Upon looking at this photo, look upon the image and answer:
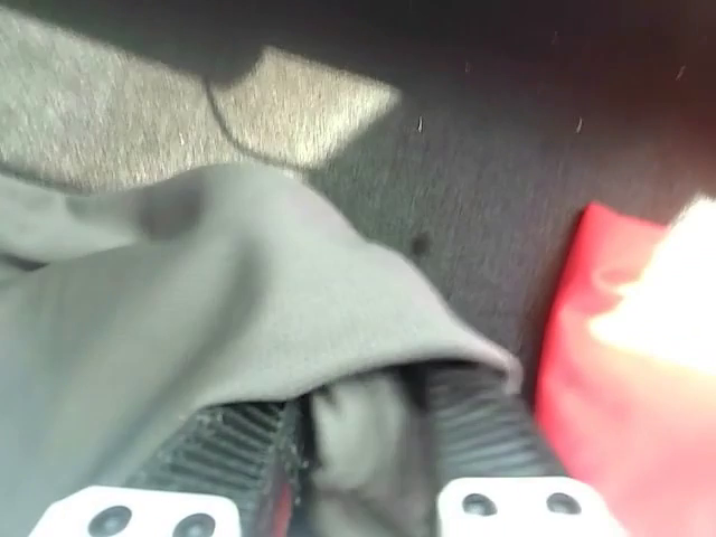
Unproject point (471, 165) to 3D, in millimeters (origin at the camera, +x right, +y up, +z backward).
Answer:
(53, 43, -227)

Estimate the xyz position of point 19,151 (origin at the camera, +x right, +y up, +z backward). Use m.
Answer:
(-0.141, 0.046, -0.215)

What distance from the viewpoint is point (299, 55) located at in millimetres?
227

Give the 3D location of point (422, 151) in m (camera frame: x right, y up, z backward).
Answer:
(0.031, 0.049, -0.226)

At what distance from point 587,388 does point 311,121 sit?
0.161 m

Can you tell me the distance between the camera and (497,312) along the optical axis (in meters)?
0.221

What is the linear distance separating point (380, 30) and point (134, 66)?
0.110 meters

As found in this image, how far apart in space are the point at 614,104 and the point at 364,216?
127 millimetres

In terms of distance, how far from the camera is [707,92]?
0.777 ft

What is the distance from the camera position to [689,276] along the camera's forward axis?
0.223 metres

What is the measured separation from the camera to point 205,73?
22.4 cm

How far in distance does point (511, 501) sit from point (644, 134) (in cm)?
21.2

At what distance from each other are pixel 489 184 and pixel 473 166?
0.011 meters

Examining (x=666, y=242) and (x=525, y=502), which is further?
(x=666, y=242)

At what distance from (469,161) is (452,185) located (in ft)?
0.044

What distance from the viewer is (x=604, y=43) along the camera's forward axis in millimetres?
238

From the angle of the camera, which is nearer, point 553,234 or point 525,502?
point 525,502

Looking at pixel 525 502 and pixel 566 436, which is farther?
pixel 566 436

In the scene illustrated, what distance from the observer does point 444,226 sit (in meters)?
0.223

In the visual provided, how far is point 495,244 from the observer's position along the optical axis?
0.224 meters

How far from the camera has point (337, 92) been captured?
226 millimetres
